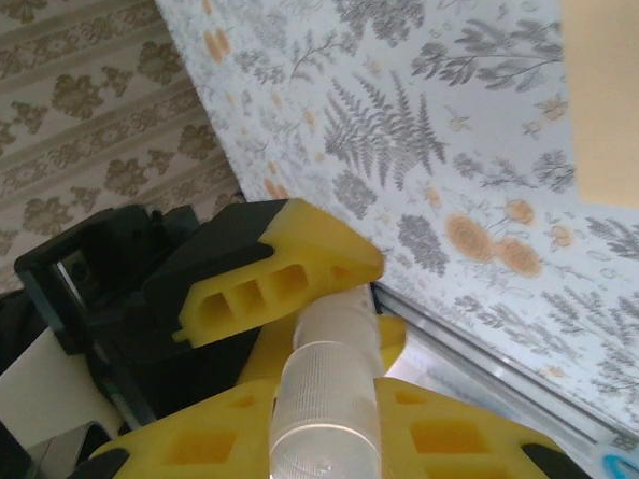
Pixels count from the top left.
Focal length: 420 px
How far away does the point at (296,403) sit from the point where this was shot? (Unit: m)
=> 0.081 meters
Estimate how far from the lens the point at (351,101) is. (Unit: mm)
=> 335 millimeters
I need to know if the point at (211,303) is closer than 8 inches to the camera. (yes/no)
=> yes
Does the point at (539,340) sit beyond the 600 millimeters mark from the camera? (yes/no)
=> no
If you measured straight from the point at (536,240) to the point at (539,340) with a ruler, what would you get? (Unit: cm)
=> 9.2 centimeters
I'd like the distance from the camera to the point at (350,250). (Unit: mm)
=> 128 millimeters
